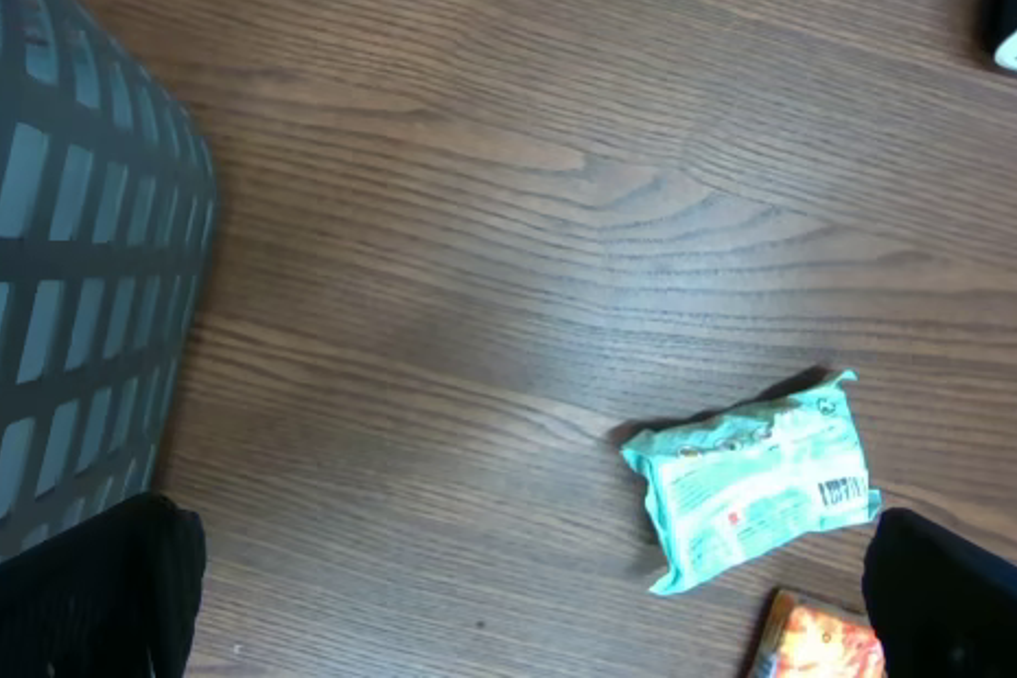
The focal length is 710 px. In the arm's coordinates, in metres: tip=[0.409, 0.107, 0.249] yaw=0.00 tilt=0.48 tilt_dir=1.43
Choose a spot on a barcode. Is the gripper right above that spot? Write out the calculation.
Barcode: at (840, 491)
Spot straight below the gripper: (489, 364)
Gap right in the picture ≈ 0.171 m
Gap up in the picture ≈ -0.059 m
Picture right, in the arm's axes = (cos(yaw), sin(yaw)) = (cos(0.00), sin(0.00)) = (1.000, 0.000)
Picture up, in the arm's axes = (-sin(yaw), cos(yaw)) = (0.000, 1.000)
Move = gap right × picture right + gap up × picture up = 0.171 × (1.000, 0.000) + (-0.059) × (0.000, 1.000) = (0.171, -0.059) m
New position = tip + move = (0.409, 0.107) + (0.171, -0.059) = (0.580, 0.048) m
Distance to move = √(0.171² + (-0.059)²) = 0.181 m
Lined up (within 0.02 m)? 0.181 ≥ 0.02, so no
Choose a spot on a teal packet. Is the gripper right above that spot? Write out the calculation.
Teal packet: at (757, 471)
Spot straight below the gripper: (489, 364)
Gap right in the picture ≈ 0.126 m
Gap up in the picture ≈ -0.048 m
Picture right, in the arm's axes = (cos(yaw), sin(yaw)) = (cos(0.00), sin(0.00)) = (1.000, 0.000)
Picture up, in the arm's axes = (-sin(yaw), cos(yaw)) = (0.000, 1.000)
Move = gap right × picture right + gap up × picture up = 0.126 × (1.000, 0.000) + (-0.048) × (0.000, 1.000) = (0.126, -0.048) m
New position = tip + move = (0.409, 0.107) + (0.126, -0.048) = (0.535, 0.059) m
Distance to move = √(0.126² + (-0.048)²) = 0.135 m
Lined up (within 0.02 m)? 0.135 ≥ 0.02, so no
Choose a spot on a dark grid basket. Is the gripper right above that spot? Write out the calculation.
Dark grid basket: at (25, 184)
Spot straight below the gripper: (489, 364)
Gap right in the picture ≈ -0.108 m
Gap up in the picture ≈ 0.056 m
Picture right, in the arm's axes = (cos(yaw), sin(yaw)) = (cos(0.00), sin(0.00)) = (1.000, 0.000)
Picture up, in the arm's axes = (-sin(yaw), cos(yaw)) = (0.000, 1.000)
Move = gap right × picture right + gap up × picture up = -0.108 × (1.000, 0.000) + 0.056 × (0.000, 1.000) = (-0.108, 0.056) m
New position = tip + move = (0.409, 0.107) + (-0.108, 0.056) = (0.301, 0.163) m
Distance to move = √((-0.108)² + 0.056²) = 0.122 m
Lined up (within 0.02 m)? 0.122 ≥ 0.02, so no
